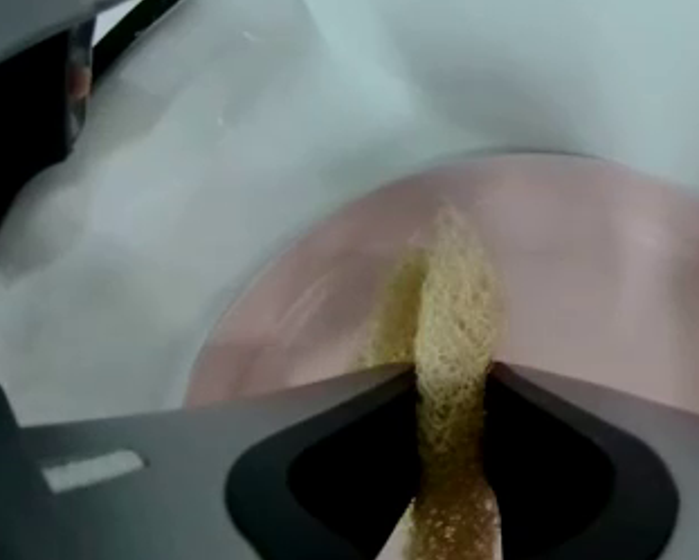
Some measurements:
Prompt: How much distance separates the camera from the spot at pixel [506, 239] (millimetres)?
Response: Its depth is about 147 mm.

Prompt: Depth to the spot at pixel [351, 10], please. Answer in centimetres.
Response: Depth: 15.5 cm.

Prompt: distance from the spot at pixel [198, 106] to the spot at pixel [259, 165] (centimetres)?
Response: Best guess: 4.9 cm.

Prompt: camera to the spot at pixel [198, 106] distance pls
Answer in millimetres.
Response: Maybe 182 mm.

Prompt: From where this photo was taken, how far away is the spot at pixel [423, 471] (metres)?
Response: Approximately 0.103 m.

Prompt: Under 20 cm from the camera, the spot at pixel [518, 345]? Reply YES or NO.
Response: YES

